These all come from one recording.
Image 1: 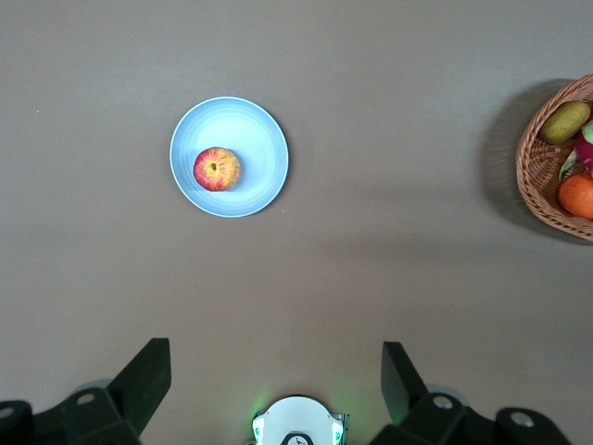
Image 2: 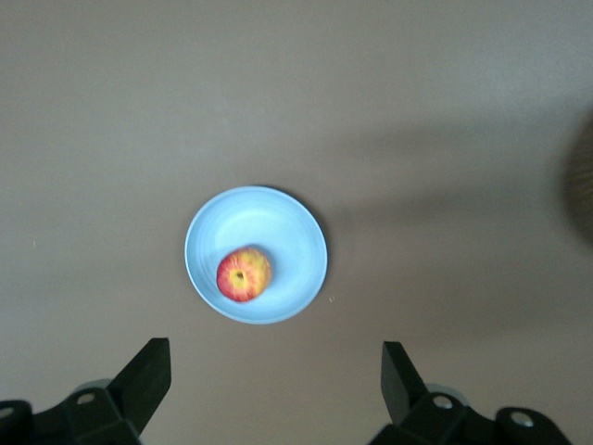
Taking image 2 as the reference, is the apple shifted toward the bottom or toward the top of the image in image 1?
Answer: Toward the top.
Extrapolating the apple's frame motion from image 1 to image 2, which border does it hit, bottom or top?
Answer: Bottom.
